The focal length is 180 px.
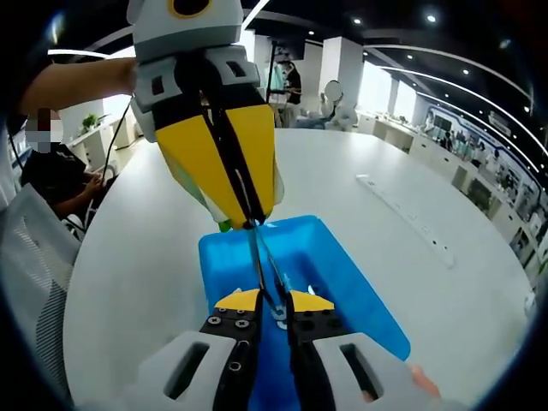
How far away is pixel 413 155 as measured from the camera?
5.920 feet

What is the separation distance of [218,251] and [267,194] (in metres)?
0.115

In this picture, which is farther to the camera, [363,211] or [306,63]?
[306,63]

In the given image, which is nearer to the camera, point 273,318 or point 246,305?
point 246,305

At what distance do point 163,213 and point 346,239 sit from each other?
0.275 metres

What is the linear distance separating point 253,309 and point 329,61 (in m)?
4.533

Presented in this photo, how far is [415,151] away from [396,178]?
2.111m

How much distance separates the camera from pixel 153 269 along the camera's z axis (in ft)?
0.554

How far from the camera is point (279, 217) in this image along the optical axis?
0.261m

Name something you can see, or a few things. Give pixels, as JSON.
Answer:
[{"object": "tweezers", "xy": [264, 265]}]

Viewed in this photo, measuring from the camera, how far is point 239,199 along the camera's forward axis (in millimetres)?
64

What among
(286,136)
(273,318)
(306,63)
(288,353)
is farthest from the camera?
(306,63)

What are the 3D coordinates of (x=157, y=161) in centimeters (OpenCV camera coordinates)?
(-31.8, -13.1, 40.4)

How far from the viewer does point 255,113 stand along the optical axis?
71 millimetres

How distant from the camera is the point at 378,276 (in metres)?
0.186

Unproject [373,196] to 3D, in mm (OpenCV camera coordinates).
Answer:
(203, -28, 337)

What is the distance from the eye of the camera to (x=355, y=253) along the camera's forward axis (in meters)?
0.217

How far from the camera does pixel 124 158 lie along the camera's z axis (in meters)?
2.159
